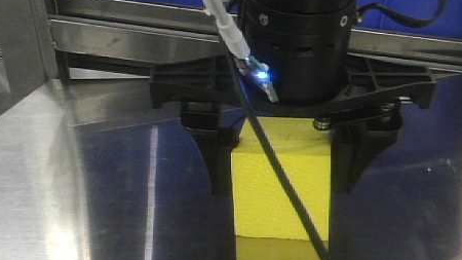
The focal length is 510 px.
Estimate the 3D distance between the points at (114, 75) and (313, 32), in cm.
54.5
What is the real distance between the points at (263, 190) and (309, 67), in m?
0.091
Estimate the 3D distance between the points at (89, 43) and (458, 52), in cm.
49.7
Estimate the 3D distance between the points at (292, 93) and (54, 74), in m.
0.502
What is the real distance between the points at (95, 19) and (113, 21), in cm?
2.6
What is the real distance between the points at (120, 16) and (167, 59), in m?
0.093
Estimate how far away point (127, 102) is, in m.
0.675
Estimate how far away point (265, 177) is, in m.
0.307
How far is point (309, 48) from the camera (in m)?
0.248
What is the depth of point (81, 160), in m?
0.740
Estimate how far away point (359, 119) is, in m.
0.286
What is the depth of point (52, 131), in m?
0.683
